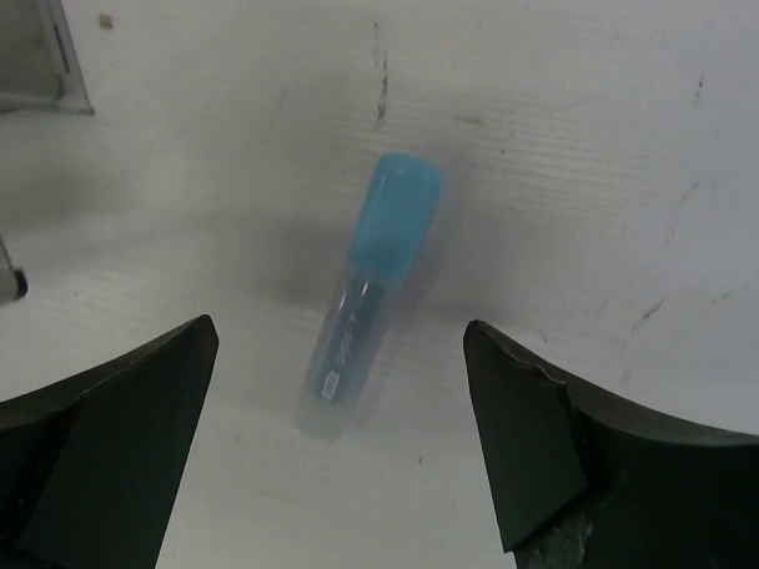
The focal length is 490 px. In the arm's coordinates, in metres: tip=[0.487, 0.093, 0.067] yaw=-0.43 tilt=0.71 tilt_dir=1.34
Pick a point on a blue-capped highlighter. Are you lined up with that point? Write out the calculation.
Blue-capped highlighter: at (405, 185)
Where the gripper would land if lowered straight down: (358, 303)
Gap right in the image ≈ 0.017 m
Gap up in the image ≈ 0.044 m
Image right, in the arm's axes = (cos(yaw), sin(yaw)) = (cos(-0.43), sin(-0.43)) = (0.909, -0.417)
Image up, in the arm's axes = (-sin(yaw), cos(yaw)) = (0.417, 0.909)
Move = gap right * image right + gap up * image up = 0.017 * (0.909, -0.417) + 0.044 * (0.417, 0.909) = (0.034, 0.033) m
New position = tip + move = (0.487, 0.093) + (0.034, 0.033) = (0.521, 0.126) m
Distance to move = sqrt(0.034^2 + 0.033^2) = 0.047 m
Lined up (within 0.02 m)? 0.047 >= 0.02, so no
